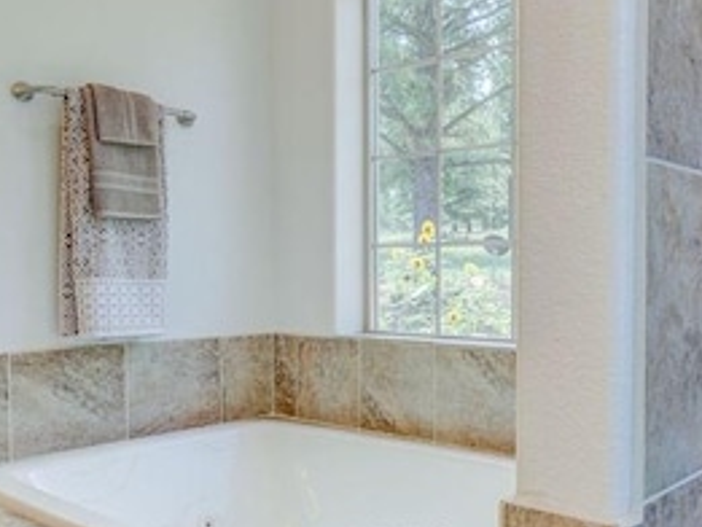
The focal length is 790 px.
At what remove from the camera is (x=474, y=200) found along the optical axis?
2410mm

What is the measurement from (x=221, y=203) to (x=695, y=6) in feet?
7.23

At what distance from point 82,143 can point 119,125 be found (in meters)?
0.11

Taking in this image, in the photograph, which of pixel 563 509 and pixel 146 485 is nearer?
pixel 563 509

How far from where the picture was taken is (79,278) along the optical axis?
2.40 meters

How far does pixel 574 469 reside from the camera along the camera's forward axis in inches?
25.7

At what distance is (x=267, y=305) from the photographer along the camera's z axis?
9.62 ft

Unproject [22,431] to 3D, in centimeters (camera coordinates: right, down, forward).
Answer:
(-85, 46, 234)

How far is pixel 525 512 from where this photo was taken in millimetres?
688

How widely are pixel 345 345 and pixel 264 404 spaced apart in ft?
1.36

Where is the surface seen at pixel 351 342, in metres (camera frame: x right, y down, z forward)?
(0.02, 0.27, 2.67)

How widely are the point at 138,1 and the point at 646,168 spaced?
226 centimetres

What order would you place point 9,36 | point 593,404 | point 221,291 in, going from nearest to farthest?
1. point 593,404
2. point 9,36
3. point 221,291

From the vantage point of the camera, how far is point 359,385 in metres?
2.63

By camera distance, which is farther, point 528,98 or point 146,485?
point 146,485

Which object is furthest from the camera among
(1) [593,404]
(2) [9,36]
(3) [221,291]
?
(3) [221,291]

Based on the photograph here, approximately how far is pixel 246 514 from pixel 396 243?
0.99m

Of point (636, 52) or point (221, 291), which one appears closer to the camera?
point (636, 52)

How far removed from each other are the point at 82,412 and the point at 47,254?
462 mm

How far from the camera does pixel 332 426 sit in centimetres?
268

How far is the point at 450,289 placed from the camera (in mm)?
2476

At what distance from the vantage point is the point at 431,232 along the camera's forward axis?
2539 millimetres

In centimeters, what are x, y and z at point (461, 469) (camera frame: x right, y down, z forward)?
(31, 57, 214)
